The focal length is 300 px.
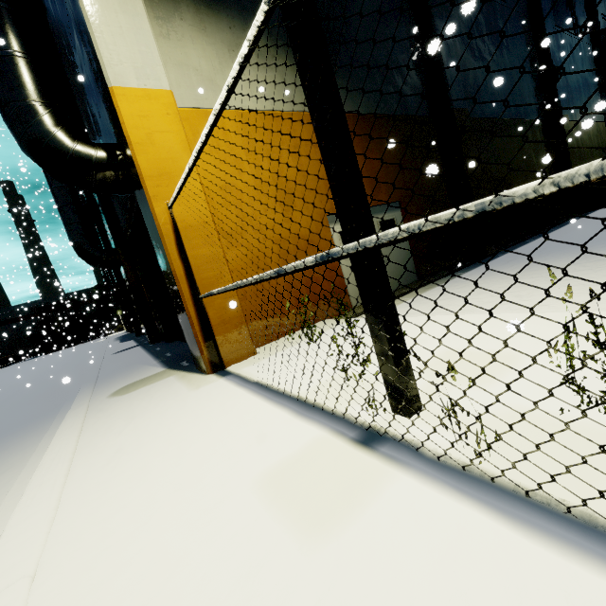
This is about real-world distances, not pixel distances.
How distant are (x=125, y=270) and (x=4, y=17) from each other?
9378 millimetres

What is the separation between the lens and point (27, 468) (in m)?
4.13

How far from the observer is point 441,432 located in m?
2.07

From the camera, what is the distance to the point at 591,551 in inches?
45.2

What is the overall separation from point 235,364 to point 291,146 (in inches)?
203

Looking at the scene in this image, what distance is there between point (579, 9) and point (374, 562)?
31936mm

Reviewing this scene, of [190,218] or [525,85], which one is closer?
[190,218]

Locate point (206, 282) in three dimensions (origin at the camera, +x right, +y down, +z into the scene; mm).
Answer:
(-1721, -365, 5426)

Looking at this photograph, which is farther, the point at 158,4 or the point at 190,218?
the point at 158,4

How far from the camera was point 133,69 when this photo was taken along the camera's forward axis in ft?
16.4

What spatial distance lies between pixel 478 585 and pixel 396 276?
8327 millimetres

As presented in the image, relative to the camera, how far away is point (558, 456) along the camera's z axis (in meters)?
1.61

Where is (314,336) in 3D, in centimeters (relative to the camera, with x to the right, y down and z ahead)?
(23, 65, 589)

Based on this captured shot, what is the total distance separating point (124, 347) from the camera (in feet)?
54.6

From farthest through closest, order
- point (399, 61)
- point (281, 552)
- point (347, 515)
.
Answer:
1. point (399, 61)
2. point (347, 515)
3. point (281, 552)

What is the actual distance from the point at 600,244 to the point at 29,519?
10928 millimetres

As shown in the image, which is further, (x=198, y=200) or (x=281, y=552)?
(x=198, y=200)

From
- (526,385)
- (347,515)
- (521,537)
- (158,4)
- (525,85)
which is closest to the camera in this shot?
(521,537)

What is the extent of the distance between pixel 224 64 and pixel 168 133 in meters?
2.50

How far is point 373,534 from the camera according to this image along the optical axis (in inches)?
58.6

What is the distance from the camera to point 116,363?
35.6 feet

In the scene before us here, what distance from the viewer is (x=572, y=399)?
6.61ft

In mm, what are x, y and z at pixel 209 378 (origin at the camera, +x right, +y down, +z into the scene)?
(-1590, 1283, 5164)
